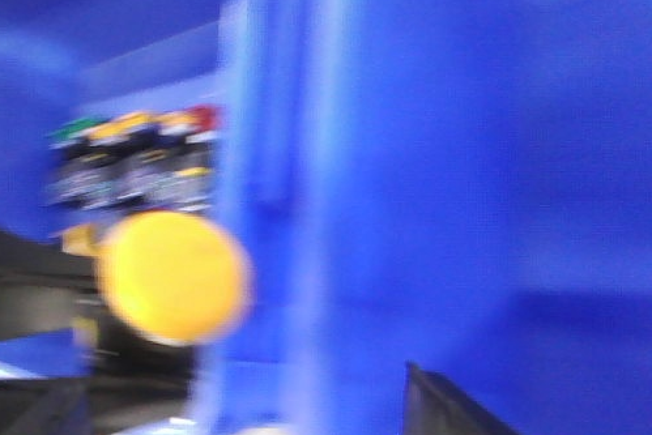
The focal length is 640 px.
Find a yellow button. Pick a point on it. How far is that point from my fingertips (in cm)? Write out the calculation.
Where the fingertips would meet: at (245, 425), depth: about 11.7 cm
Yellow button: at (174, 272), depth: about 15.9 cm
Forward = object depth - fingertip depth = 15.9 - 11.7 = 4.2 cm
Right of the fingertips: about -1.7 cm
Down from the fingertips: about -2.7 cm
Straight-line distance = sqrt(forward^2 + right^2 + down^2) = sqrt(4.2^2 + (-1.7)^2 + (-2.7)^2) = 5.3 cm
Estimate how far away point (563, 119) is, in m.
0.35
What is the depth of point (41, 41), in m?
0.60
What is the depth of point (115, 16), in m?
0.56
